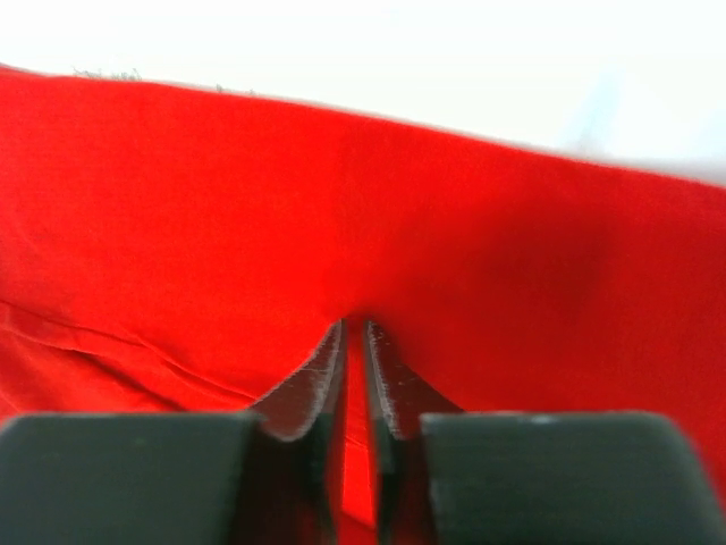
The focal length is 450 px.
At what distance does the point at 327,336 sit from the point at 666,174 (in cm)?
10.3

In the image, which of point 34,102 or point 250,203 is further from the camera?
point 34,102

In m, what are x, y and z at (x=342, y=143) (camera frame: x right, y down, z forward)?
(-0.006, -0.041, 0.139)

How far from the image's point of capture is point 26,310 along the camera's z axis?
225mm

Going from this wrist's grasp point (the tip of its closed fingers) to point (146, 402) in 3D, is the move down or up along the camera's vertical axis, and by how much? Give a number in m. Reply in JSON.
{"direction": "down", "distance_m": 0.038}

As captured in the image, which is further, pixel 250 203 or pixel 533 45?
pixel 250 203

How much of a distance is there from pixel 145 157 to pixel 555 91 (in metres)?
0.148

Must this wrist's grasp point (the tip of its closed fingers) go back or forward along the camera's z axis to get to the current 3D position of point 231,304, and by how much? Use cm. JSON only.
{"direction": "forward", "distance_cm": 2.2}

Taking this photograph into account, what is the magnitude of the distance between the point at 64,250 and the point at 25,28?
3.77 inches

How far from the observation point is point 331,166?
142 mm

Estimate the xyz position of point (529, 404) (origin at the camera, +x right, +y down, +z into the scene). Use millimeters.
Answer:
(51, 40, 134)

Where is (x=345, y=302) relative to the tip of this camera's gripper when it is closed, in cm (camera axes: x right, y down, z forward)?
(-0.3, -1.1, 0.3)

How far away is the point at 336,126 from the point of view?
139 mm

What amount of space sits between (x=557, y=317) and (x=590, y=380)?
21mm

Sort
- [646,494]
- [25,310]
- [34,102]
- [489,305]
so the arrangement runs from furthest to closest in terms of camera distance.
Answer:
[25,310] → [34,102] → [489,305] → [646,494]

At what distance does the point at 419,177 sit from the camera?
0.131 metres

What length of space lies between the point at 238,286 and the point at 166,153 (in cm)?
5.8

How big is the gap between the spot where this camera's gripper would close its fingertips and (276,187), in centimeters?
5.7

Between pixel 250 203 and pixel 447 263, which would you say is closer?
pixel 447 263

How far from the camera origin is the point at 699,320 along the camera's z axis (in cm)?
11.0

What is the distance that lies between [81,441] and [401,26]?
0.133 meters

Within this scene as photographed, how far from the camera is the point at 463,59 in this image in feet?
0.409

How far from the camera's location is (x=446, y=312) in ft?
0.447

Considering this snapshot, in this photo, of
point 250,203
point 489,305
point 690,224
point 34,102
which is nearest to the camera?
point 690,224

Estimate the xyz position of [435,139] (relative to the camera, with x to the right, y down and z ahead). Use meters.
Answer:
(0.021, -0.039, 0.128)

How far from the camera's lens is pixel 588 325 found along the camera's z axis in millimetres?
121

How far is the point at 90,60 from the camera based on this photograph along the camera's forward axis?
179 mm
